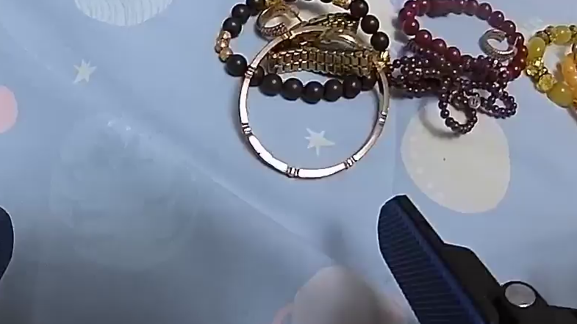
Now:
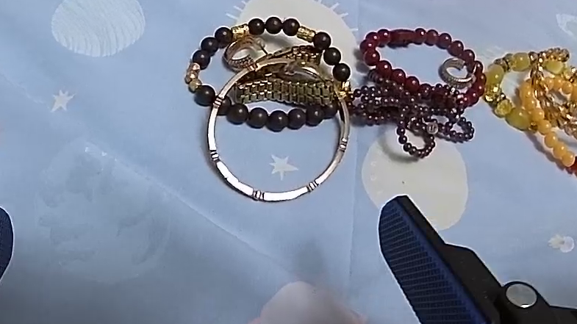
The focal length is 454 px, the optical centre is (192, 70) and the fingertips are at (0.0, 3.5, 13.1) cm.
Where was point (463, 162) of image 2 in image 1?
[505, 139]
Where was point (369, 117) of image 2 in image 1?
[409, 89]
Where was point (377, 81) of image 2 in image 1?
[417, 51]
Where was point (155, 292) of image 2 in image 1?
[181, 277]
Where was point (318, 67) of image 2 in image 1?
[355, 35]
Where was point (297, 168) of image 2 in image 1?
[333, 143]
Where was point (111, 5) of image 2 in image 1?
out of view
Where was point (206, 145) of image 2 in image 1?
[237, 119]
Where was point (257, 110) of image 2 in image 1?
[291, 81]
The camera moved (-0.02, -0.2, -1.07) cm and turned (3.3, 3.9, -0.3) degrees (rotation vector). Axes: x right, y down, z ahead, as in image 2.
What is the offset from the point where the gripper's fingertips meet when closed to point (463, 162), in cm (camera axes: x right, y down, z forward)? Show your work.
Same point in image 1: (505, 139)
Lens distortion: too large to triangulate
Estimated depth: about 17.1 cm
Right of the camera: about 12.0 cm
Down from the camera: about 4.1 cm
From the fingertips = (right, down, depth) - fingertips = (12.0, 4.1, 17.1) - (0.0, 3.5, 13.1) = (12.0, 0.6, 4.0) cm
Between the fingers? no
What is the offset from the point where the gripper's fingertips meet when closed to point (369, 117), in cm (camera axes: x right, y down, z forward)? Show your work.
Same point in image 1: (409, 89)
Lens distortion: too large to triangulate
Estimated depth: about 18.2 cm
Right of the camera: about 7.5 cm
Down from the camera: about 2.0 cm
From the fingertips = (right, down, depth) - fingertips = (7.5, 2.0, 18.2) - (0.0, 3.5, 13.1) = (7.5, -1.5, 5.1) cm
Between the fingers? no
